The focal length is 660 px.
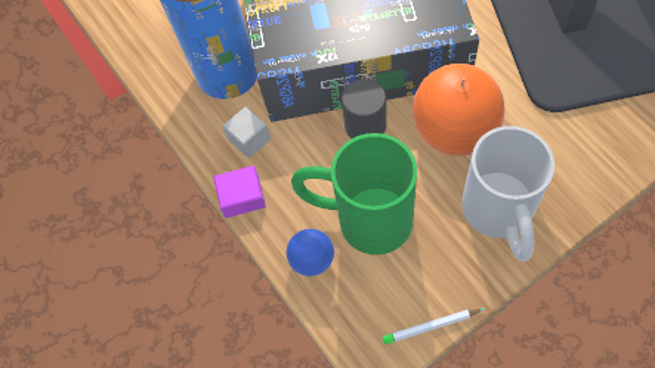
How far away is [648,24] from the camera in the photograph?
0.644 meters

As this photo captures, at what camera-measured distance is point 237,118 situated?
0.612m

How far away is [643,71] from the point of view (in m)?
0.620

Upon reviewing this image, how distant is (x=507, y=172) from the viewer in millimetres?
586

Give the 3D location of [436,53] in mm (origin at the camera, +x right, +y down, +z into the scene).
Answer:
(98, -116, 589)

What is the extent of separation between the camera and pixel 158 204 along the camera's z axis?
1.332 meters

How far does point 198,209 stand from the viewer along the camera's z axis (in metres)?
1.321

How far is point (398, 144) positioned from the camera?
1.671 ft

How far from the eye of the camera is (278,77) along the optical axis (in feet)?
1.907

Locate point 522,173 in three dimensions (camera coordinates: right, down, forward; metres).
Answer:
(0.173, -0.009, 0.573)

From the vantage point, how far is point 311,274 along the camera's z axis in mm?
547

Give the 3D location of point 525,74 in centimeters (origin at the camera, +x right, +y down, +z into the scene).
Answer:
(19.3, -10.6, 63.0)
